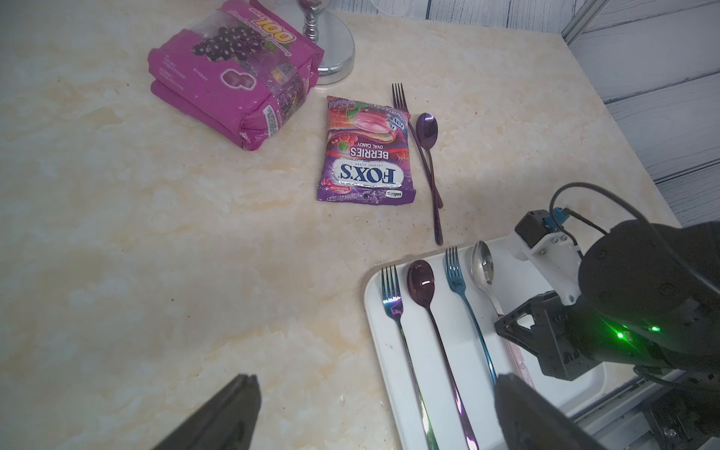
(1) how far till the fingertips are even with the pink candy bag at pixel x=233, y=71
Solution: around 0.264 metres
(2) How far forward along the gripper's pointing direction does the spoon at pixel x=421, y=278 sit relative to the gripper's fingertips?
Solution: around 0.183 metres
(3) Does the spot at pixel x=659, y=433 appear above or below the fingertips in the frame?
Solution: below
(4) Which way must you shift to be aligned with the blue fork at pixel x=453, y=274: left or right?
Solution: right
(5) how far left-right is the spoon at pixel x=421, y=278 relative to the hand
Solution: 0.067 metres right
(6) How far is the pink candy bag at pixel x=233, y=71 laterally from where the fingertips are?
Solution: 0.146 metres left
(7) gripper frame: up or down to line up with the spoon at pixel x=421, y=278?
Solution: down
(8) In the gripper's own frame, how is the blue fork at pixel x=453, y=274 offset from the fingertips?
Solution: 0.116 metres right / 0.107 metres down / 0.210 metres forward
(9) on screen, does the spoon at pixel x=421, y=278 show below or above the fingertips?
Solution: above
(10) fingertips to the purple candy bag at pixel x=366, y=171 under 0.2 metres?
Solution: no
